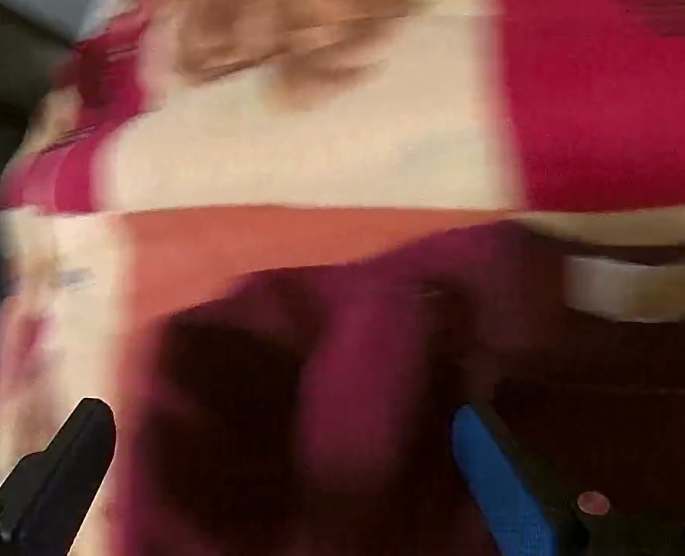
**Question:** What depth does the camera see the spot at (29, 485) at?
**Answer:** It's about 0.069 metres away.

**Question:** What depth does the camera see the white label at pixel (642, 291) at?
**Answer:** It's about 0.130 metres away.

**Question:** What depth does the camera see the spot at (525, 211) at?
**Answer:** It's about 0.159 metres away.

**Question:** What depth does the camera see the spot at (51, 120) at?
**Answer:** It's about 0.434 metres away.

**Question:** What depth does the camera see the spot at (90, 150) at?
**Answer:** It's about 0.300 metres away.

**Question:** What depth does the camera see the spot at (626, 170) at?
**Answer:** It's about 0.132 metres away.

